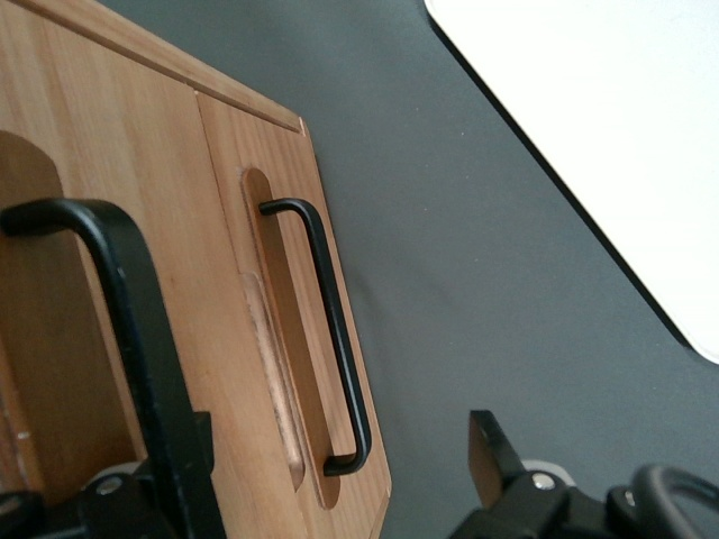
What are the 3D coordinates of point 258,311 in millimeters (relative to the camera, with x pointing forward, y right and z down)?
(233, -57, 22)

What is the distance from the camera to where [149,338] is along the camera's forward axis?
0.110 meters

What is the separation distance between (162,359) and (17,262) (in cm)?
4.6

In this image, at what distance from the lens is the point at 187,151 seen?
0.655 feet

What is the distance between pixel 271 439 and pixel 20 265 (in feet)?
0.481

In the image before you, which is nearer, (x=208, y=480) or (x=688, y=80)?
(x=208, y=480)

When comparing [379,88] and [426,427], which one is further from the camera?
[426,427]

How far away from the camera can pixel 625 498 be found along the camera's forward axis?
0.089m

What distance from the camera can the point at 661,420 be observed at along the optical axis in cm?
34.0

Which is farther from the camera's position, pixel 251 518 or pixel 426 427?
pixel 426 427

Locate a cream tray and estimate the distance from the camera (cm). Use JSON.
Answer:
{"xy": [607, 111], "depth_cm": 31.6}

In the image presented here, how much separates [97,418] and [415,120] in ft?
1.003

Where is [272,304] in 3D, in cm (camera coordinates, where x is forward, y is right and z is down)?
(24.5, -5.2, 2.0)

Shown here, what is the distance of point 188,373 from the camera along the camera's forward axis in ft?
0.563

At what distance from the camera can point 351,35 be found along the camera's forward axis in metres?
0.354

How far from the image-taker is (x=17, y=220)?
4.28 inches

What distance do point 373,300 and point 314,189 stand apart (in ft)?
0.361

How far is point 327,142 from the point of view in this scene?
374 millimetres
